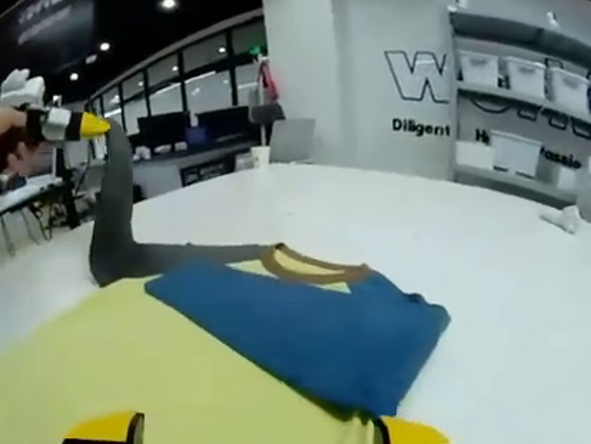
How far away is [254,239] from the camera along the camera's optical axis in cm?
46.2

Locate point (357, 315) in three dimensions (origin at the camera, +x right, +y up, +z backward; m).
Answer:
(0.058, -0.084, -0.265)

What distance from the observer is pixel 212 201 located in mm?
708

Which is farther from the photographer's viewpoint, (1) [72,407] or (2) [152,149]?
(2) [152,149]

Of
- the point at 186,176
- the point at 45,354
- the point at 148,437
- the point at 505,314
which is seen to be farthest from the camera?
the point at 186,176

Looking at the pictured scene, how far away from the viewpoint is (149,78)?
4.600m

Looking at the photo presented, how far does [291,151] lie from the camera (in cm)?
257.7

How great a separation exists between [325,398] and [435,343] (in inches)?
4.20

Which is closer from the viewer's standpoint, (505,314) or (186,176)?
(505,314)

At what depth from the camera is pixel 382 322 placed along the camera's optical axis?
0.250m

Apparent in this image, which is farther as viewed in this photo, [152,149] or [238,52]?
[238,52]

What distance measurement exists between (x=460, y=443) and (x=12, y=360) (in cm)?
41.1

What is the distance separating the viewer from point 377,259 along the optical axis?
0.386 m

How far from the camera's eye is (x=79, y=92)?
15.989ft

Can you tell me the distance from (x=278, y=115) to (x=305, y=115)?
24.8 cm

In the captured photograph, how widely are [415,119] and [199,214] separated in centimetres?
237.8

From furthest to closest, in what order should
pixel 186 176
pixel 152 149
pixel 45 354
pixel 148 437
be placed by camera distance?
pixel 152 149
pixel 186 176
pixel 45 354
pixel 148 437

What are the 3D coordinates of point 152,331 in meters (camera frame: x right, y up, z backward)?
(-0.135, -0.101, -0.250)

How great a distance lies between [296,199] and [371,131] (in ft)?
7.310

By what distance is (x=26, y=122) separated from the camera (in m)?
0.268

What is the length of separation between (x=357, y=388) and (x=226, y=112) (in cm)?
372.7

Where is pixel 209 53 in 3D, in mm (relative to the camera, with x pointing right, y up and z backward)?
(-1135, 2551, -3875)

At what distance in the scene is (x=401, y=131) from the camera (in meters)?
2.518
